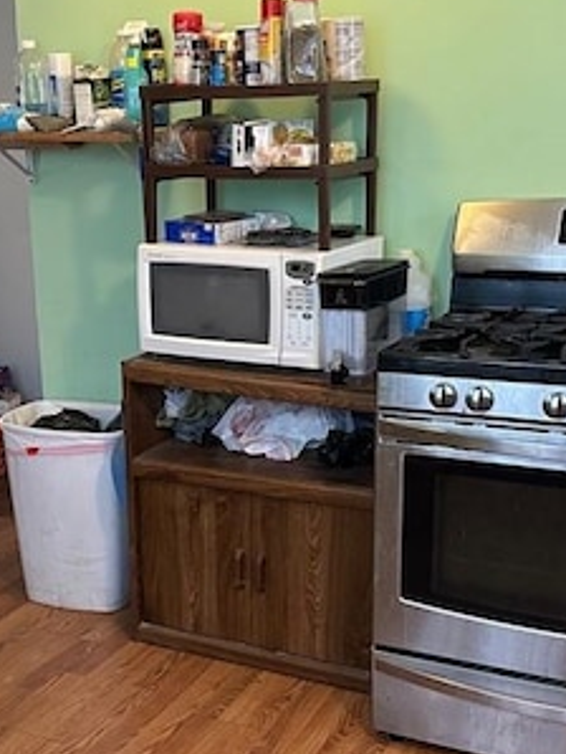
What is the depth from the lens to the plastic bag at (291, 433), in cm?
298.6
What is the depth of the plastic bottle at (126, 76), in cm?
312.7
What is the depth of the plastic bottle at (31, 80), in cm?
337.3
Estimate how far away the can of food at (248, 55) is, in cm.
284.4
